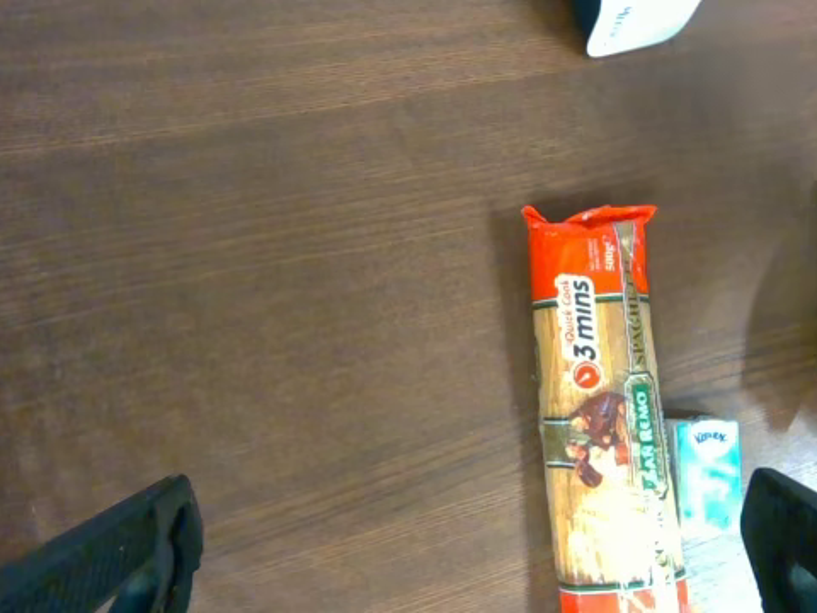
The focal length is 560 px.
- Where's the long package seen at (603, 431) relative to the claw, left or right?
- The answer is right.
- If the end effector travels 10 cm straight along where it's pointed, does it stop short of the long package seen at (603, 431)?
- Yes
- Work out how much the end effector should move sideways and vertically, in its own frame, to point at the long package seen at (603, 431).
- It's 8.2 cm right and 15.3 cm down.
